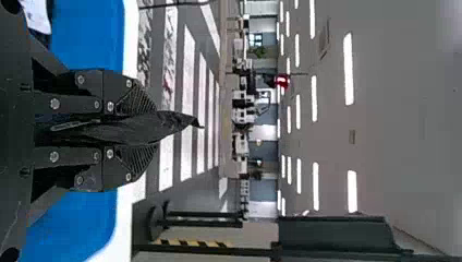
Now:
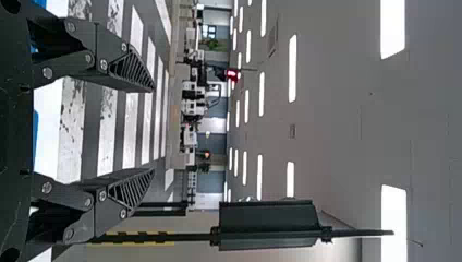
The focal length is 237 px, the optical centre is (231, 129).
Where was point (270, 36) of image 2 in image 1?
[321, 38]
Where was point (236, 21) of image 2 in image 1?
[283, 26]
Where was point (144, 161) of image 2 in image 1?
[199, 170]
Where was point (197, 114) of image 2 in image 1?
[248, 122]
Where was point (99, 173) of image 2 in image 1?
[161, 184]
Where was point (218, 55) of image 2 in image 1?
[266, 62]
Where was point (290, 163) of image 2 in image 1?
[351, 172]
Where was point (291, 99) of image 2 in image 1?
[348, 102]
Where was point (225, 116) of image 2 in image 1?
[275, 123]
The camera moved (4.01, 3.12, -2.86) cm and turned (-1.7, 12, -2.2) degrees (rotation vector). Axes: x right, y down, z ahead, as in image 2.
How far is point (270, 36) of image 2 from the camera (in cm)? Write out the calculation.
Match in image 1: (321, 38)
Lens distortion: small
Corrected for the turn = (321, 38) rotated by (1.7, -12, 2.2) degrees = (272, 38)
Disparity in x = 272 − 270 = 2 px, too small to triangulate
Depth ≈ 574.3 cm
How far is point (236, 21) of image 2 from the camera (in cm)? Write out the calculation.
Match in image 1: (283, 26)
Lens distortion: small
Corrected for the turn = (283, 26) rotated by (1.7, -12, 2.2) degrees = (237, 21)
Disparity in x = 237 − 236 = 1 px, too small to triangulate
Depth ≈ 971.5 cm
